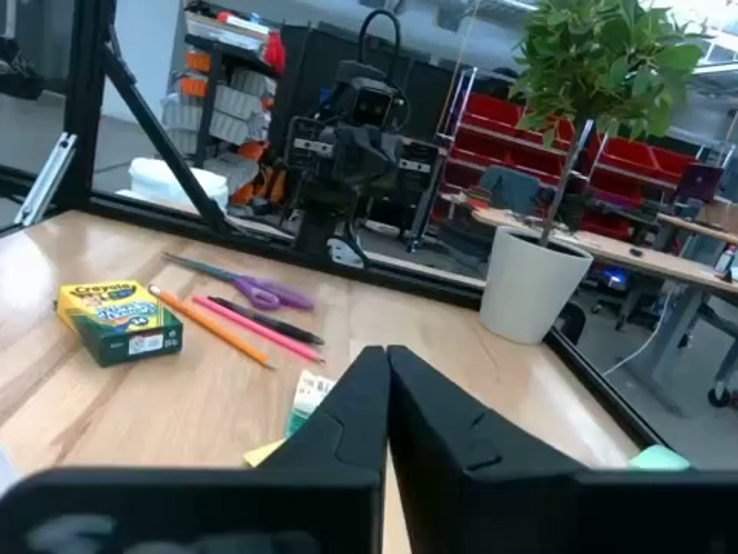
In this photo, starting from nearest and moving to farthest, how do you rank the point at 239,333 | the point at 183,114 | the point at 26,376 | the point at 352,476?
1. the point at 352,476
2. the point at 26,376
3. the point at 239,333
4. the point at 183,114

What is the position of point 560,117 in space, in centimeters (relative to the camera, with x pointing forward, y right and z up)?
(67.0, 25.0, 20.9)

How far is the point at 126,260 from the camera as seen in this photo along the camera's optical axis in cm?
58.4

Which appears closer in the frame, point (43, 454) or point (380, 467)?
point (380, 467)

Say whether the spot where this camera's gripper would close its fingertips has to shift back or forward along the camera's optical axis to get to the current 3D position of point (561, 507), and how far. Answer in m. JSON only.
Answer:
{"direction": "back", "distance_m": 0.071}

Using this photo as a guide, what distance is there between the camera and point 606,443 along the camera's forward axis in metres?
0.51

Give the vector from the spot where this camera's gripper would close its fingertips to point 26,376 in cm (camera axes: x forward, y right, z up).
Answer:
(23.2, -25.2, -5.3)

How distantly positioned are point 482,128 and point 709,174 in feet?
5.61

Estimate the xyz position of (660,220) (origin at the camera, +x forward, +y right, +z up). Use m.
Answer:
(3.726, 2.093, 0.404)

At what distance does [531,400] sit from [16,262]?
0.57m

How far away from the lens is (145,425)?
0.33m

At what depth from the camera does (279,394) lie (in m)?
0.42

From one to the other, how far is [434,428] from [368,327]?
0.54m

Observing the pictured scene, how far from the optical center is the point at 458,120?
175.35 inches

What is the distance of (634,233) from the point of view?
3875mm

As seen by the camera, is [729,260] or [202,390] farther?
[729,260]

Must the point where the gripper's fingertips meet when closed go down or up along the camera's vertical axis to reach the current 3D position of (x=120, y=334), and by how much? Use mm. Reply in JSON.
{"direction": "down", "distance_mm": 27}

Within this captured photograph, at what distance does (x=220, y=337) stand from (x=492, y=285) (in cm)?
39.9

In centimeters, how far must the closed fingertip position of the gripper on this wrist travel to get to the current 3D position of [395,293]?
64.8

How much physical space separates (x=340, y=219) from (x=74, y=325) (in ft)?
1.37

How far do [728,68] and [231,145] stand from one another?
165.46 inches

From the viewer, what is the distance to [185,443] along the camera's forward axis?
0.33 metres

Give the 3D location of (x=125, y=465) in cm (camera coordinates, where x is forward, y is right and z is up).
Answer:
(29.6, -15.2, -11.7)

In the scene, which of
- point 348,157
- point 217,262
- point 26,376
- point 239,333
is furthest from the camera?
point 217,262

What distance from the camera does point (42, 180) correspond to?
0.62 m

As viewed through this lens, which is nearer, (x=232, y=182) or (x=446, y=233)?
(x=232, y=182)

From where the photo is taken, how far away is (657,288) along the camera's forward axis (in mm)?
3910
